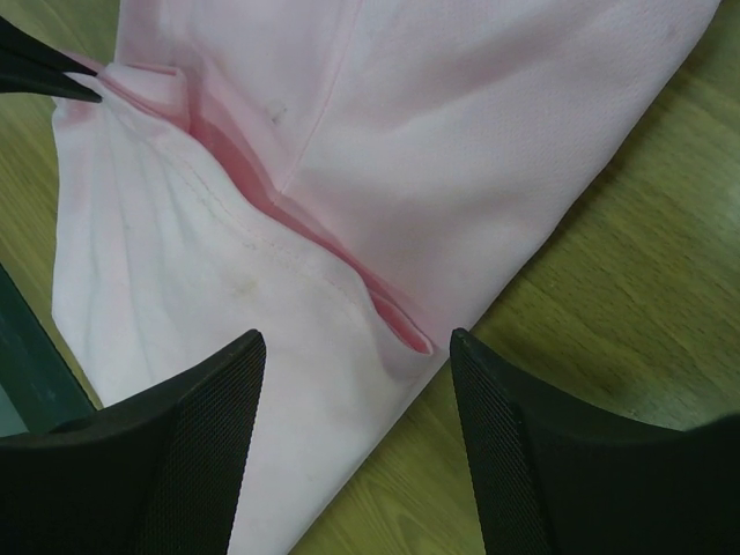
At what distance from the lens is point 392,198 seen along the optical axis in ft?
0.54

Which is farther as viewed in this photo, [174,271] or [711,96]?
[174,271]

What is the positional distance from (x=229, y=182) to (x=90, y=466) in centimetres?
14.7

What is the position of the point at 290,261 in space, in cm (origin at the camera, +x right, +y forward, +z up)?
(-3.4, 18.8, 0.7)

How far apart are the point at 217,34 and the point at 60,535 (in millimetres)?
189

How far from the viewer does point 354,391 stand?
19.1cm

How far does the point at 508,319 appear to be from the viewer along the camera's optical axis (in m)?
0.16

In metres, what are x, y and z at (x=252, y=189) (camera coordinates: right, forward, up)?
(-0.052, 0.197, 0.040)

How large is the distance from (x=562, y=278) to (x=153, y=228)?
18.7cm

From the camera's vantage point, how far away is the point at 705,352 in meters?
0.13

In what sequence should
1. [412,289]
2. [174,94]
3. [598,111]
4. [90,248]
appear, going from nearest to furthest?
[598,111], [412,289], [174,94], [90,248]

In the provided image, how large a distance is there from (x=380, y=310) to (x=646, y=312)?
0.300 ft

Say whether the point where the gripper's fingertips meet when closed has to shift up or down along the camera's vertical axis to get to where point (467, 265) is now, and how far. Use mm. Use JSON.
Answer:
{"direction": "up", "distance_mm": 25}

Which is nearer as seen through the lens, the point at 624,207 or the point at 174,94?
the point at 624,207

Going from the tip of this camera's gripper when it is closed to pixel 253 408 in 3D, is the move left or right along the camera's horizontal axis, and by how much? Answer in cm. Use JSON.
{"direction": "left", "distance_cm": 3.0}

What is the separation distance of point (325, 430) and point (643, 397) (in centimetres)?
12.7

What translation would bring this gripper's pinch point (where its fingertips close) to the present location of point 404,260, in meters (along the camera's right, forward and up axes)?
(0.018, 0.024, 0.027)

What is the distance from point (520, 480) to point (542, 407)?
0.01 meters

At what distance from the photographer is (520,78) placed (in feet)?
0.44

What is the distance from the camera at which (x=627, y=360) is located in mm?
143

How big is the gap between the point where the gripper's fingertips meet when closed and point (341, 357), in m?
0.04

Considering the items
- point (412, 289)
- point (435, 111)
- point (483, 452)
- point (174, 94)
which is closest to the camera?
point (483, 452)

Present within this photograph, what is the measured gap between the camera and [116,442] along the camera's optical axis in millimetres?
66

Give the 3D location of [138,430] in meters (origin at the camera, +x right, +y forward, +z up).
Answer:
(-0.038, 0.072, -0.024)

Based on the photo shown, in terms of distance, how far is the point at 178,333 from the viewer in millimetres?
234

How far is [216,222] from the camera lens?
19.3 cm

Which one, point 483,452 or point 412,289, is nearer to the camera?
point 483,452
